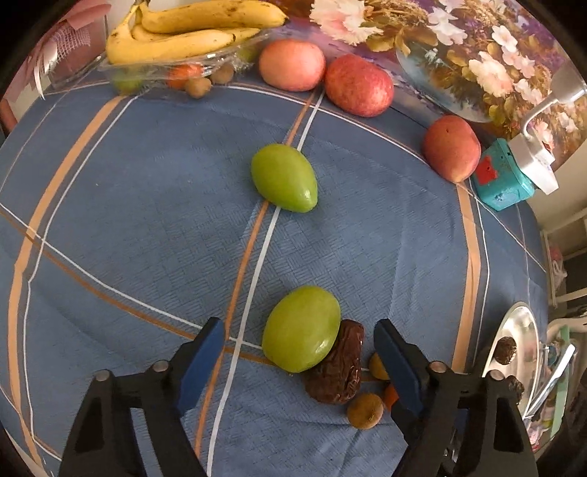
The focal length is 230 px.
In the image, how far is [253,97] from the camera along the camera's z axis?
0.600 ft

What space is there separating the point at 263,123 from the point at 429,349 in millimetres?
245

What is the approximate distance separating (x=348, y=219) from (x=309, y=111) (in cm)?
12.3

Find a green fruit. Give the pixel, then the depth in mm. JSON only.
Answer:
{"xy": [301, 329], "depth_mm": 110}

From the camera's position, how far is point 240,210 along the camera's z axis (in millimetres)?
151

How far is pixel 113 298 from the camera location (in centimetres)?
11.4

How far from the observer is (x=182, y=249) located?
13.5cm

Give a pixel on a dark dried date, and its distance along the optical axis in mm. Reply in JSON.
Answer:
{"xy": [338, 371], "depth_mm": 114}

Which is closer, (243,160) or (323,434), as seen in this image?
(323,434)

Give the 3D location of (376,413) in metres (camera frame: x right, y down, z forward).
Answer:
(0.052, 0.103, 0.116)

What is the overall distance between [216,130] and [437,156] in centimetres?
22.9

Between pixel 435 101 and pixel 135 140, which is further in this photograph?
pixel 435 101

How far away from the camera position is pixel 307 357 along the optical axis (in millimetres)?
110

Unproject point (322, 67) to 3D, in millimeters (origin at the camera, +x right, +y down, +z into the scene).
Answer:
(26, -200, 173)

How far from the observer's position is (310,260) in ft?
0.501

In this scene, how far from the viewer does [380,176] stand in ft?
0.612

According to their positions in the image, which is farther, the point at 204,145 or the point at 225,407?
the point at 204,145

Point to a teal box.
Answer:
(500, 180)

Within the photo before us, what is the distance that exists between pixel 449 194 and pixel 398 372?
223 mm

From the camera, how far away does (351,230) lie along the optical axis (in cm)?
16.5

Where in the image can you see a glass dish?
[206, 62]
